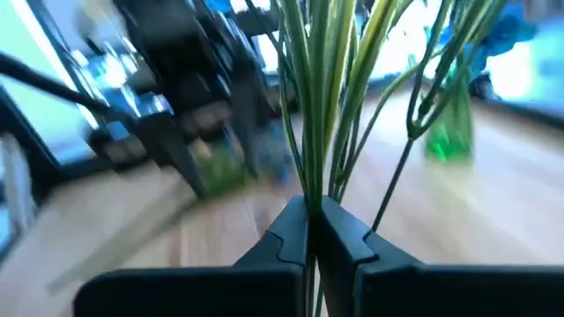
**At what distance from the camera does the surface at (184, 241) appear? Give it in centimetres.**
32.9

**Is the surface at (373, 144) less than 30 cm from the camera? Reply YES or NO.**
NO

**How far do you reckon the surface at (303, 221) is from the surface at (184, 241)? Give it in centimetres.**
28.8

**what's the gap in depth from the surface at (471, 221) to the surface at (376, 154)
Give it in centimetres.**
12.5

**Tell me the distance from the camera to the surface at (356, 239). Give it in centimetres.**
7.0

**What is the depth value of the surface at (260, 121)? Give it in centimetres.**
24.9

**Work out how far the surface at (303, 221) is from the camera's viewpoint. Give it in centimetres.**
8.1

